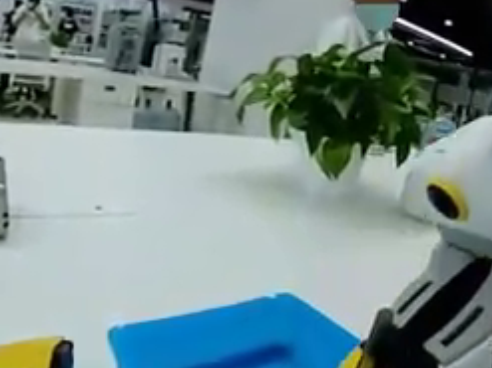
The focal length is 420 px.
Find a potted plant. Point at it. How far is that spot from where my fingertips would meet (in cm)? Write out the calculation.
Where the fingertips would meet: at (299, 337), depth ~ 11.6 cm
Potted plant: at (351, 104), depth ~ 70.2 cm
Forward = object depth - fingertip depth = 70.2 - 11.6 = 58.6 cm
Right of the fingertips ~ 10.4 cm
Down from the fingertips ~ -12.0 cm
Total distance = sqrt(forward**2 + right**2 + down**2) = sqrt(58.6**2 + 10.4**2 + (-12.0)**2) = 60.7 cm
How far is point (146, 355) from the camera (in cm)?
25.4
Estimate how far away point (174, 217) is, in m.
0.59
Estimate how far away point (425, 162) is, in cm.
20.4
